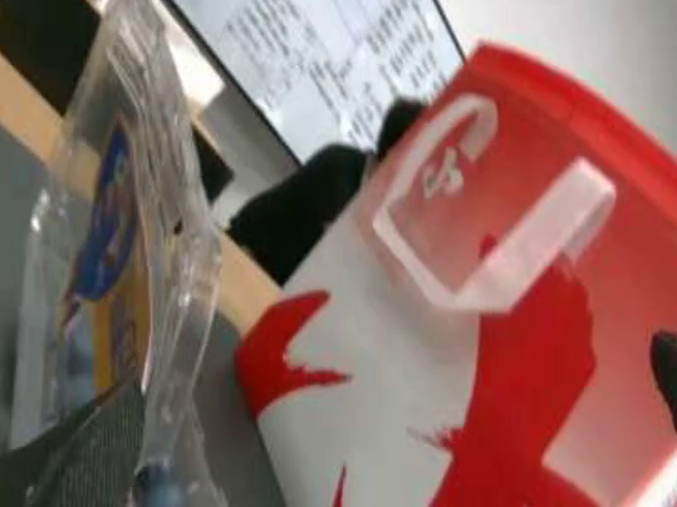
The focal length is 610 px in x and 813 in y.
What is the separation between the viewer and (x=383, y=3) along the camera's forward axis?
9.666 ft

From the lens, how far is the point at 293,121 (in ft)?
9.983

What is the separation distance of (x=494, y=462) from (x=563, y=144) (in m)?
0.150

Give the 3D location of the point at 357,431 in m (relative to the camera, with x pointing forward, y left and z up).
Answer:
(0.388, -0.011, -0.086)

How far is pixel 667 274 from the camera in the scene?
313 mm

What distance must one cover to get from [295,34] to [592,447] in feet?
8.928

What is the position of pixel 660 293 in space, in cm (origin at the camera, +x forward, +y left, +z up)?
(31.2, -16.4, -1.5)

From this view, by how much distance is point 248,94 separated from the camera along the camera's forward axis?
9.601 feet

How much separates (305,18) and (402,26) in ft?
1.576

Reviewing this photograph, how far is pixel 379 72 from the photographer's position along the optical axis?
3.069 metres

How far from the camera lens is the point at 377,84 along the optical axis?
3089mm

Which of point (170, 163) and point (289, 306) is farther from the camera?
point (289, 306)

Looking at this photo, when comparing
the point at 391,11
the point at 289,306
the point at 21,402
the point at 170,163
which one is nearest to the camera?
the point at 170,163

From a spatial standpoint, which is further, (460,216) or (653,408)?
(460,216)

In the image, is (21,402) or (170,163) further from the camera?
(21,402)

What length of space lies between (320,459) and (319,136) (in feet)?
9.045

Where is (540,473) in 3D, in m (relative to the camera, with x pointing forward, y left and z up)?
(0.313, -0.105, -0.086)

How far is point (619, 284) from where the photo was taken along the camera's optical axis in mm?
324

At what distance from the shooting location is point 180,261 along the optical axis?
165 mm

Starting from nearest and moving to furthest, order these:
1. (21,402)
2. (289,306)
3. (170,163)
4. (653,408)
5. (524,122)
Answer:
1. (170,163)
2. (21,402)
3. (653,408)
4. (524,122)
5. (289,306)

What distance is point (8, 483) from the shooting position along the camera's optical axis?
0.081m

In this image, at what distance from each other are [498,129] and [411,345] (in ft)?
0.402

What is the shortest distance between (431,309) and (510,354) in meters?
0.060
